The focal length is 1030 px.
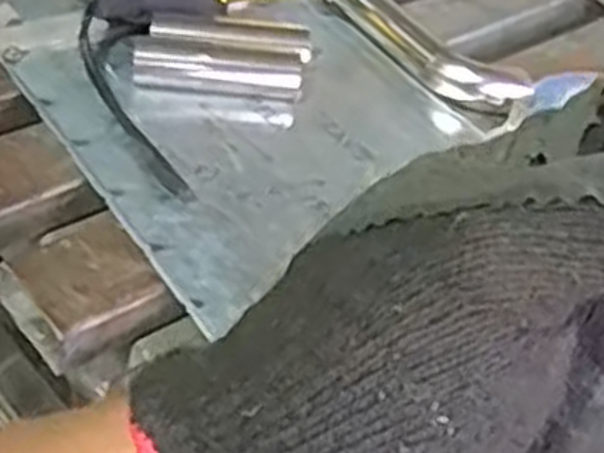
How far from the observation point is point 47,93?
0.509 m

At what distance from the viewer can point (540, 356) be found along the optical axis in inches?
8.02

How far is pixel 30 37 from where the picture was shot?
0.541 m

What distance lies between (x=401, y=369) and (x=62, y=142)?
320mm

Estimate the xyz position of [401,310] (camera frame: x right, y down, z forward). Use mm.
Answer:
(19, 16, 202)

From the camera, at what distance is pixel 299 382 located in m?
0.206

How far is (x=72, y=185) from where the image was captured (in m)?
0.471

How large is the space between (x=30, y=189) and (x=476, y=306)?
0.302m

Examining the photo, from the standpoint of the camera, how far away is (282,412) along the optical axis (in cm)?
20.7

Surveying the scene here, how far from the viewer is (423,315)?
201 millimetres

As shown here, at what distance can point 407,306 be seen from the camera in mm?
202

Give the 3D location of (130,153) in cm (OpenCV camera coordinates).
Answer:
(-8.1, -3.5, 48.0)

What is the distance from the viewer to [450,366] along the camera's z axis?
199 mm

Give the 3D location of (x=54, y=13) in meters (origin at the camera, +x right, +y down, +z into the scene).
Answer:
(-0.138, -0.119, 0.559)
